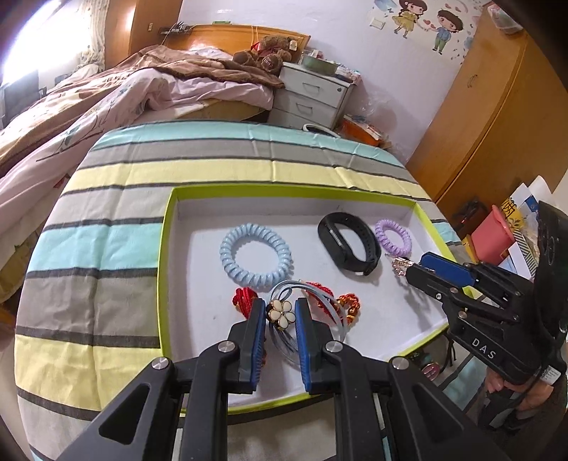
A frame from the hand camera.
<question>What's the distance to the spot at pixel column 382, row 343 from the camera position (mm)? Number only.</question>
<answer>148</answer>
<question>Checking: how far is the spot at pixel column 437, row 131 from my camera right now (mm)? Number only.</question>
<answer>976</answer>
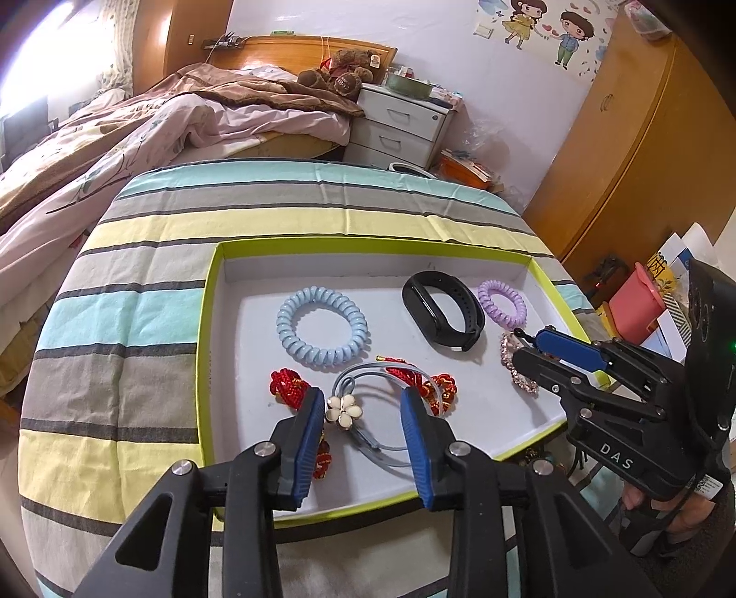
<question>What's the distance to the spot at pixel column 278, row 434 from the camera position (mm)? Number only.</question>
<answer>86</answer>
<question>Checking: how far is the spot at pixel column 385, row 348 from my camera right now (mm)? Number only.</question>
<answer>172</answer>
